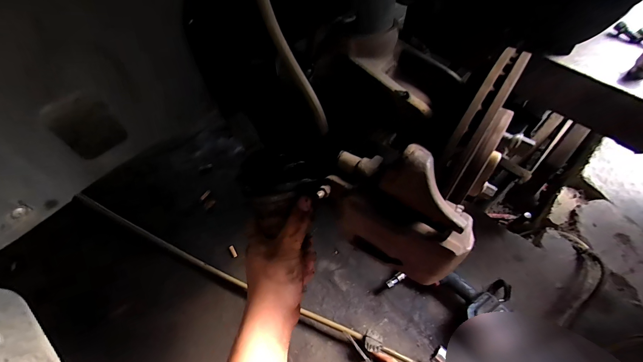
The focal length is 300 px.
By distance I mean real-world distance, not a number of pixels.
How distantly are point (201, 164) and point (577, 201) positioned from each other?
4.032 feet

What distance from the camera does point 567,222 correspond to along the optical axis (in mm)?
909

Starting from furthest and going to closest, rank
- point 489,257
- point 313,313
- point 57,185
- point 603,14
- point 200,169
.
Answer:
point 200,169
point 489,257
point 313,313
point 603,14
point 57,185

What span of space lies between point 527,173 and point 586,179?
1.175ft

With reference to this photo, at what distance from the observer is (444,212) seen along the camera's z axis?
0.764 feet

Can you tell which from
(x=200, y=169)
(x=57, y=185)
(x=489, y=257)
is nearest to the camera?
(x=57, y=185)

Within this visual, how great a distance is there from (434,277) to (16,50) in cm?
40.2

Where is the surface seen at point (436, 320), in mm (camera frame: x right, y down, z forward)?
(259, 314, 666)

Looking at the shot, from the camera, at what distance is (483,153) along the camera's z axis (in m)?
0.28

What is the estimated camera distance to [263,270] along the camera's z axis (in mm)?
313

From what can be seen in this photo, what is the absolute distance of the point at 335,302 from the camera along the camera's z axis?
0.69 metres

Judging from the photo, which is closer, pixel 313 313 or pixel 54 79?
pixel 54 79

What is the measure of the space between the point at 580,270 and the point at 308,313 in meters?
0.73

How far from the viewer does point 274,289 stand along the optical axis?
0.994 feet

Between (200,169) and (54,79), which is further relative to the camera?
(200,169)

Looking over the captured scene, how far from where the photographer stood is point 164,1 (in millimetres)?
301

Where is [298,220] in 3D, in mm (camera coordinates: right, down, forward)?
(-25, 43, 322)

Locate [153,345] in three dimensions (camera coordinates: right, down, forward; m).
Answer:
(-0.364, 0.356, 0.642)

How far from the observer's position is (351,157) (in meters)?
0.29

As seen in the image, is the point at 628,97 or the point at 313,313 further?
the point at 628,97

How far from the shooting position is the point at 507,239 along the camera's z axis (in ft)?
2.66

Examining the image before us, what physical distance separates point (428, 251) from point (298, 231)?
5.33 inches

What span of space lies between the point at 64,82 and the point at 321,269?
0.62m
